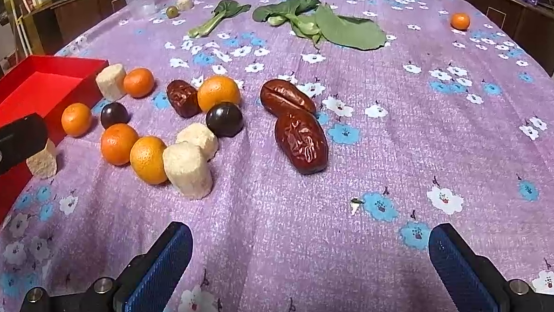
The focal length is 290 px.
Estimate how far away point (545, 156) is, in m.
0.213
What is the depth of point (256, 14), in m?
0.417
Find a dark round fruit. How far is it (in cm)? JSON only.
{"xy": [225, 117], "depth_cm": 20.8}
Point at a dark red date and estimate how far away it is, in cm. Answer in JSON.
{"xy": [300, 138], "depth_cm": 19.0}
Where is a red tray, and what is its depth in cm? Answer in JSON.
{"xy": [67, 77], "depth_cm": 28.7}
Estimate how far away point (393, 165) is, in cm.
20.2
